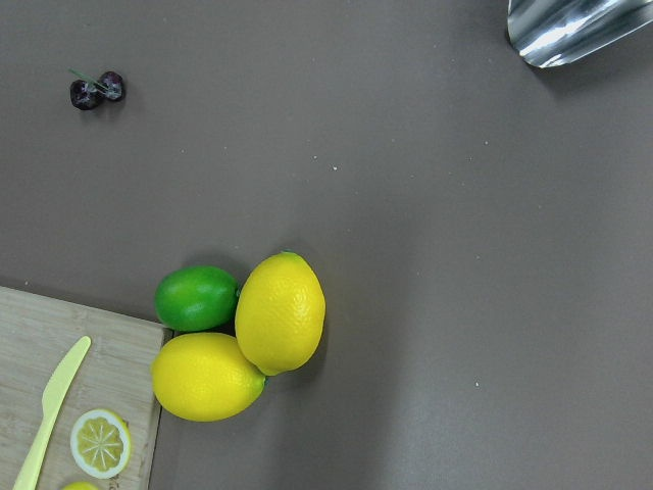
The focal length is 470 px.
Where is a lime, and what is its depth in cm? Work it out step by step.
Pixel: (196, 298)
Edges: (195, 265), (195, 331)
Apparent size = 331 - 265 = 66 px
Physical size ≈ 5.1 cm
Distance from the camera = focal length · physical size / apparent size = 470 · 5.1 / 66 = 36.3 cm
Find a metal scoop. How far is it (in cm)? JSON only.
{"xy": [552, 33], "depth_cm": 34.0}
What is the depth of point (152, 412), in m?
0.404
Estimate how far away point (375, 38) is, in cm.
38.5
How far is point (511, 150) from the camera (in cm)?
35.6
